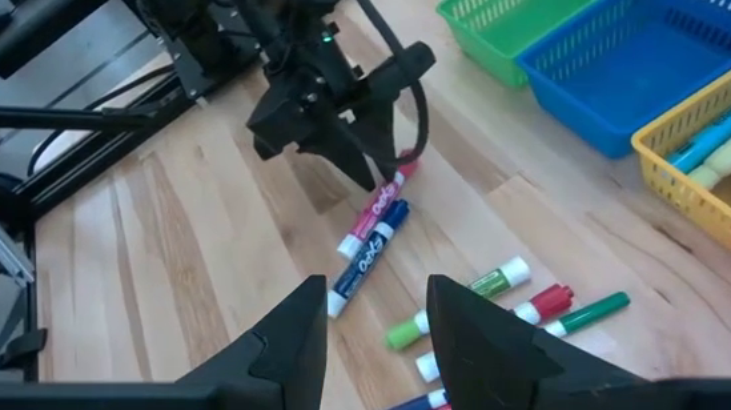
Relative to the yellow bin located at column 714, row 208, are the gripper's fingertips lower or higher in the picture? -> lower
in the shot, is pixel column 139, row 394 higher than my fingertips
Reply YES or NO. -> NO
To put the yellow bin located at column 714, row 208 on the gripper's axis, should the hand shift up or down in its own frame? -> down
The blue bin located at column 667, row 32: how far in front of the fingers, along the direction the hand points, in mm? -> 313 millimetres
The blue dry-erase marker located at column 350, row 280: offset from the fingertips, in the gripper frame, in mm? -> right by 1 millimetre, then down by 127 millimetres, then forward by 231 millimetres
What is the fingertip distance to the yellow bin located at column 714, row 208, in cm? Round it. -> 27 centimetres
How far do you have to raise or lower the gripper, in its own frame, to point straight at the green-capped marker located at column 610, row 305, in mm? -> down by 105 millimetres
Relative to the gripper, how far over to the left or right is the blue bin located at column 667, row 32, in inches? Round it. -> right by 11 inches
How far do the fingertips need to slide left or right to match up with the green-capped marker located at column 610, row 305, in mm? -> right by 176 millimetres
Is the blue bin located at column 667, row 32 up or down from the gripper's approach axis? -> up
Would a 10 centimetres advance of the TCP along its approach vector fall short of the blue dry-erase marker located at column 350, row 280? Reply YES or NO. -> YES
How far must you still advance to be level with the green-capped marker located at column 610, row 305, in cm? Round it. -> 16 centimetres
